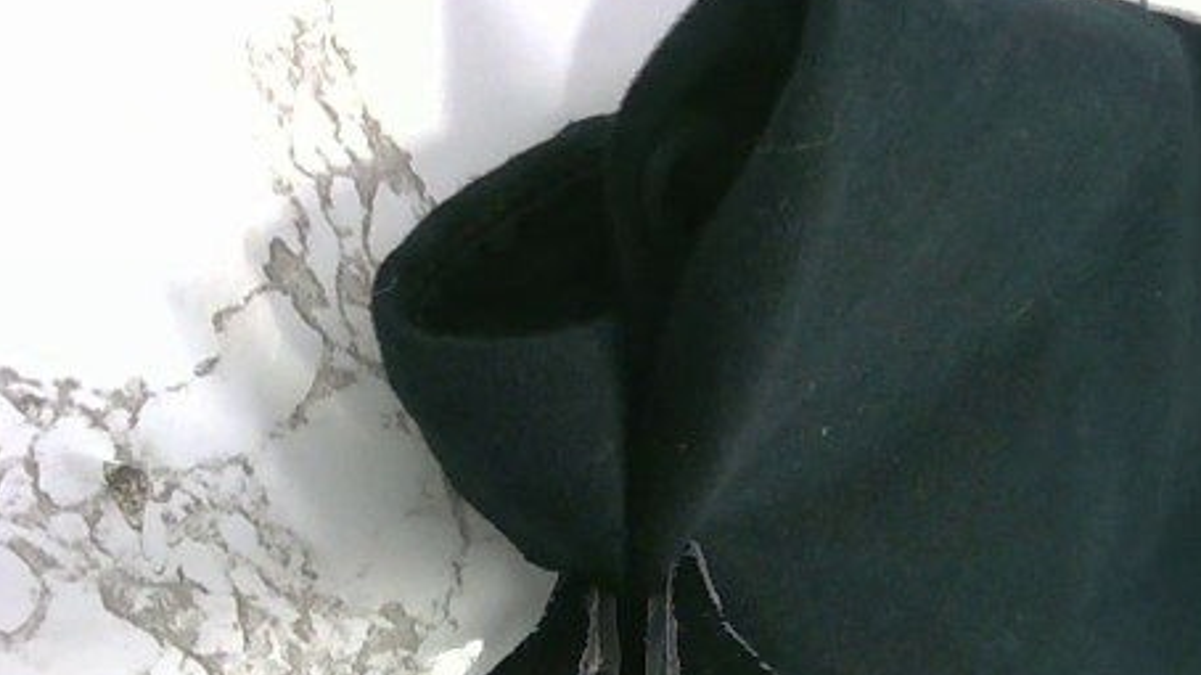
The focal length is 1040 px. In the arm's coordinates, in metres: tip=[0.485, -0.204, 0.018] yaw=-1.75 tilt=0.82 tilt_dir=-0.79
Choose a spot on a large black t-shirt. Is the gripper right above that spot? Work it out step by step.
Large black t-shirt: at (969, 303)
Where the gripper would land: (613, 549)
Gap right in the picture ≈ 0.055 m
Gap up in the picture ≈ 0.035 m
Picture right, in the arm's axes = (cos(yaw), sin(yaw)) = (cos(-1.75), sin(-1.75)) = (-0.178, -0.984)
Picture up, in the arm's axes = (-sin(yaw), cos(yaw)) = (0.984, -0.178)
Move = gap right × picture right + gap up × picture up = 0.055 × (-0.178, -0.984) + 0.035 × (0.984, -0.178) = (0.025, -0.060) m
Goal = tip + move = (0.485, -0.204) + (0.025, -0.060) = (0.510, -0.264) m
Distance to move = √(0.025² + (-0.060)²) = 0.065 m
Lined up (within 0.02 m)? 0.065 ≥ 0.02, so no
